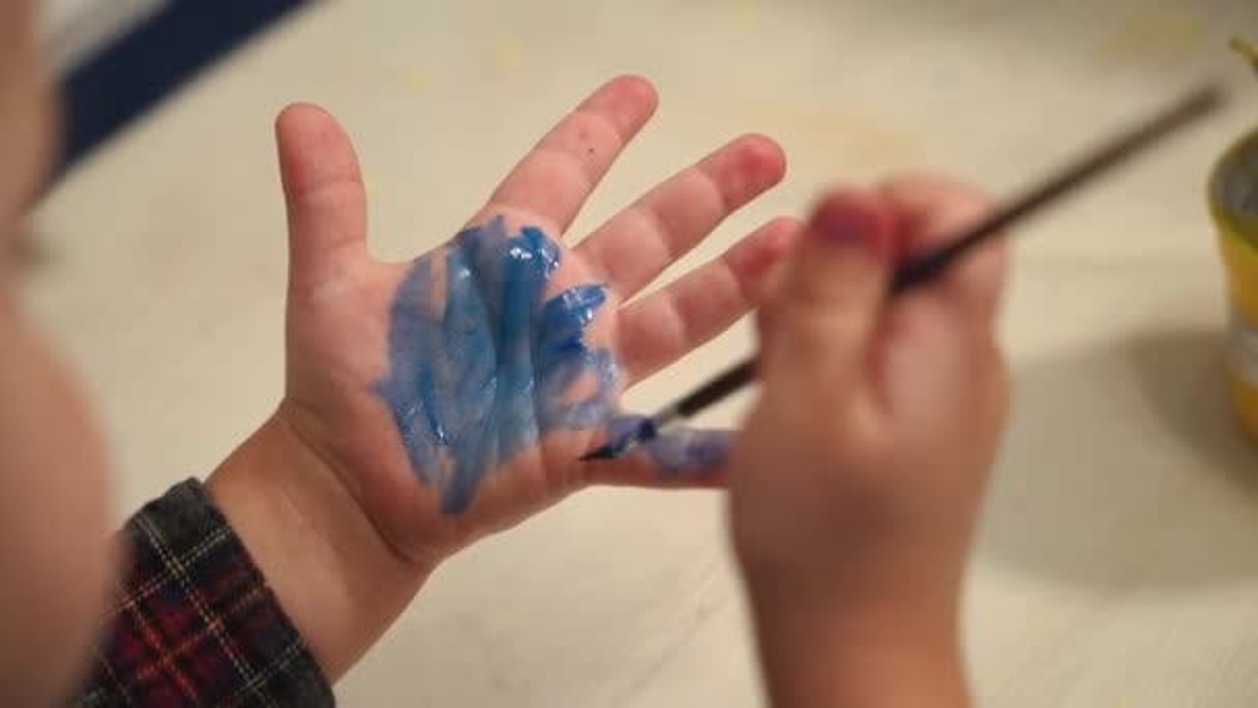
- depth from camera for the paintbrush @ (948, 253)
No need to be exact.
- About 19 in
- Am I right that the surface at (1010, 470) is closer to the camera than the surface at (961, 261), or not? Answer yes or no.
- No
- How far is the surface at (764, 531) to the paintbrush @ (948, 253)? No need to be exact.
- About 3 in
